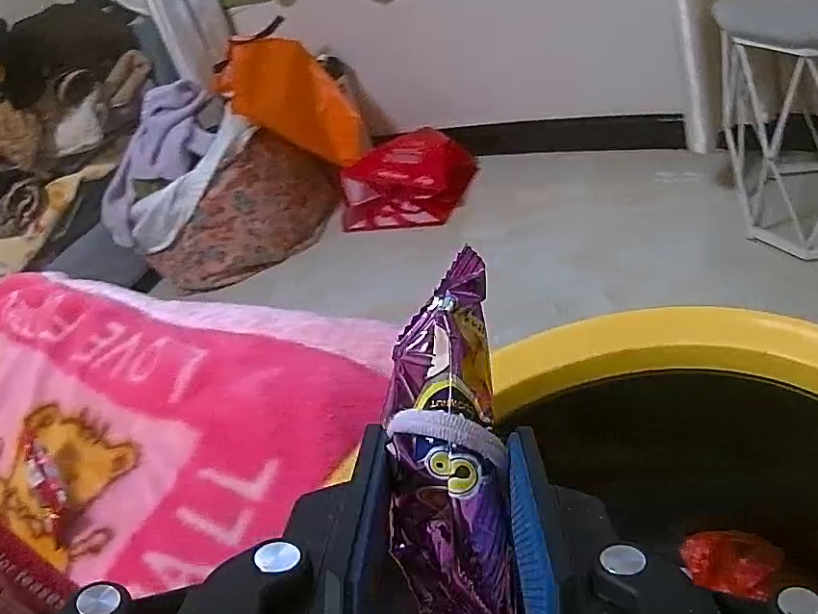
Query: If a person carried the red bag at (413, 182) to the purple wrapper at (450, 539), would they be moving it farther from the camera or closer to the camera?
Options: closer | farther
Result: closer
Query: On the screen, which way vertically is the purple wrapper at (450, 539) from the red bag at (413, 182)? Up or down?
Options: up | down
Result: down
Query: I'm curious, is the red bag at (413, 182) wider than 14 centimetres?
Options: No | Yes
Result: Yes
